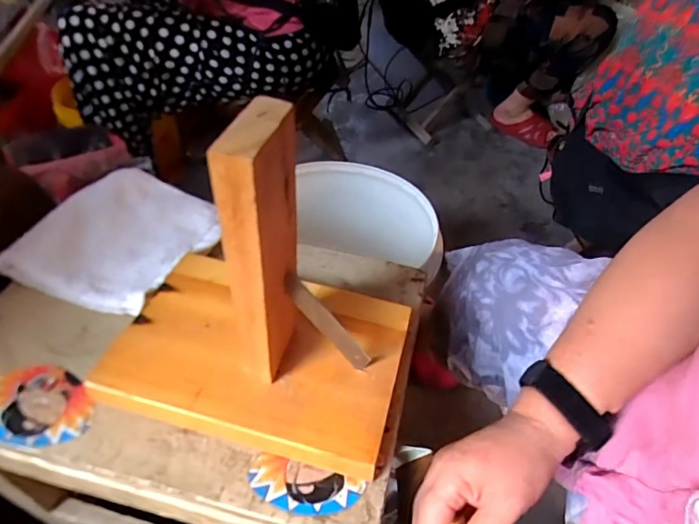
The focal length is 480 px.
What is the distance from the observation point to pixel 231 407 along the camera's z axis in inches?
13.29

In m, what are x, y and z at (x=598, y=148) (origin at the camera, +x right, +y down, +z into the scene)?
(0.405, -0.185, 0.756)

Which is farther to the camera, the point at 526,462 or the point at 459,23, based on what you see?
the point at 459,23

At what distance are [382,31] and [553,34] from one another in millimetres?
605

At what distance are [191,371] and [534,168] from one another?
1.152 meters

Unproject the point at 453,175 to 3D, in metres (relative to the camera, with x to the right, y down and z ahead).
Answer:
(0.293, -0.241, 1.329)

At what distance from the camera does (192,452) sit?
342mm

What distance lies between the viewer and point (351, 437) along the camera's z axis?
326 millimetres

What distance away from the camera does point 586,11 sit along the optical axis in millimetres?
1123

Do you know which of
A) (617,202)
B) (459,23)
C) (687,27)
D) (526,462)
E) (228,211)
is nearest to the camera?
(228,211)

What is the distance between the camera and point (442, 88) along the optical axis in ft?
4.614

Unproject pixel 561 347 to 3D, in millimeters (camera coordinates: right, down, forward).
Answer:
(158, 64, 350)

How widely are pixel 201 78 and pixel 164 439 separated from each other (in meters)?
0.811

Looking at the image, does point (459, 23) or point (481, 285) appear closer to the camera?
point (481, 285)

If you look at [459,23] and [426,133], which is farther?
[426,133]

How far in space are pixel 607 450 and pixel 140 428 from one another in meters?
0.338

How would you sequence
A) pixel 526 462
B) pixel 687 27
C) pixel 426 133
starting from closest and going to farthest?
pixel 526 462 < pixel 687 27 < pixel 426 133

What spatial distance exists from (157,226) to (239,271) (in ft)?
0.818

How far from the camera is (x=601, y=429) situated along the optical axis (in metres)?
0.331

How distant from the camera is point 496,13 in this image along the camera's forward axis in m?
1.159

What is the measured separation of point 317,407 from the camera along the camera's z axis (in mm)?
342

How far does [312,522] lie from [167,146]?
1.138 meters

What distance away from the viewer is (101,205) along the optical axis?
483 millimetres
